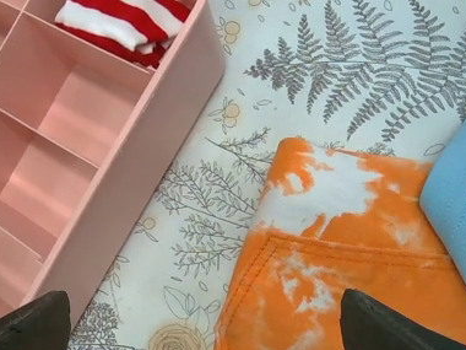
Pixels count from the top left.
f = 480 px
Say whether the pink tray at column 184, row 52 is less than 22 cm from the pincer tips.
Yes.

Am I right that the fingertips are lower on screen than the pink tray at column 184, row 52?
Yes.

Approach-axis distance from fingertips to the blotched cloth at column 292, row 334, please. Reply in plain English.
The approach depth from the fingertips to the blotched cloth at column 292, row 334 is about 5.2 cm.

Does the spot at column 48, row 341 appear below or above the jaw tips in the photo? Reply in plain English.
In the photo, the spot at column 48, row 341 is below the jaw tips.

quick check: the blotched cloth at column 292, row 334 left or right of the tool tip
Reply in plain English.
The blotched cloth at column 292, row 334 is positioned to the gripper's right.

